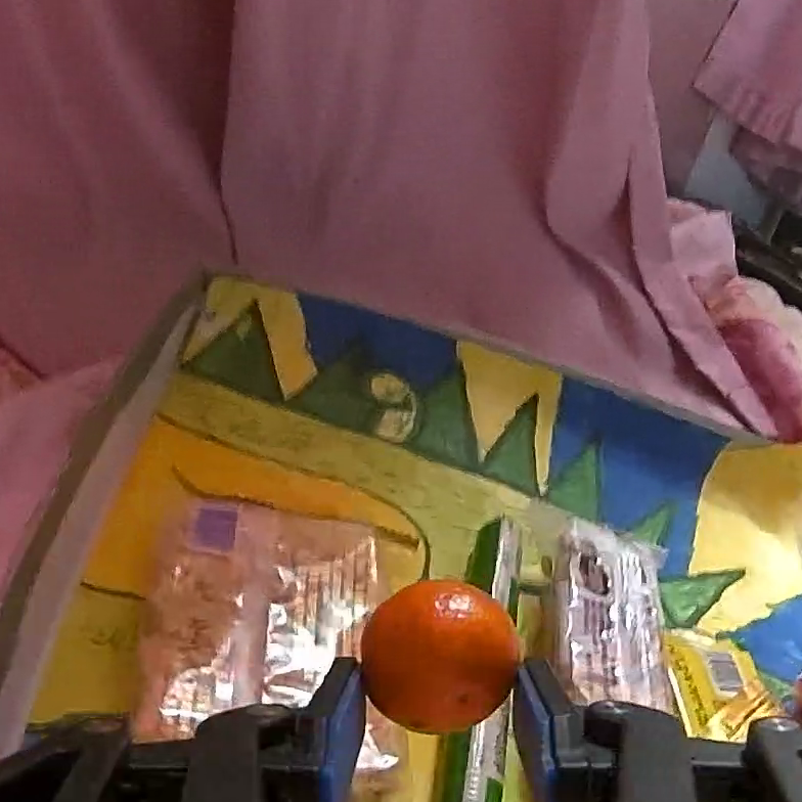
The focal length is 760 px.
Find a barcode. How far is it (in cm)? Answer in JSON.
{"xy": [720, 663], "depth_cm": 27.1}
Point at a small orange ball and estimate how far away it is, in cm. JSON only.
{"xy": [442, 644], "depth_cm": 14.0}
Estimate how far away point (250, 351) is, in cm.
32.1
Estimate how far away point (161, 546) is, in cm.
21.8
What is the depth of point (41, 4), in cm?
27.0
